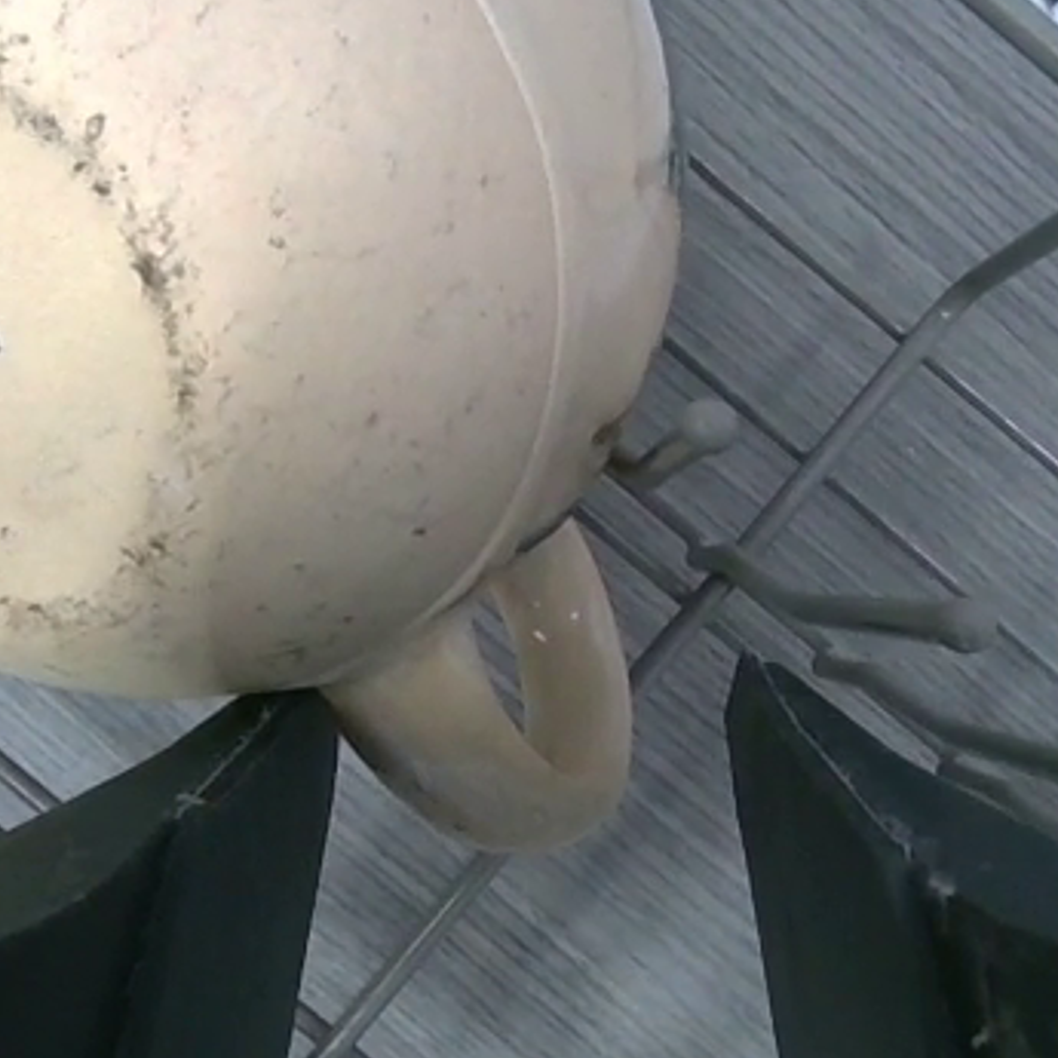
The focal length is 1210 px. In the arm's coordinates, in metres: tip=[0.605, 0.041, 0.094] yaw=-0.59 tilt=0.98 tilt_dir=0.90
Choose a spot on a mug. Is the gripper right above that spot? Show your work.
Mug: at (130, 203)
Where the gripper would land: (530, 685)
Gap right in the image ≈ -0.034 m
Gap up in the image ≈ 0.035 m
Image right, in the arm's axes = (cos(yaw), sin(yaw)) = (cos(-0.59), sin(-0.59)) = (0.831, -0.556)
Image up, in the arm's axes = (-sin(yaw), cos(yaw)) = (0.556, 0.831)
Move = gap right · image right + gap up · image up = -0.034 · (0.831, -0.556) + 0.035 · (0.556, 0.831) = (-0.009, 0.048) m
Goal = tip + move = (0.605, 0.041) + (-0.009, 0.048) = (0.596, 0.089) m
Distance to move = √((-0.009)² + 0.048²) = 0.049 m
Lined up (within 0.02 m)? 0.049 ≥ 0.02, so no
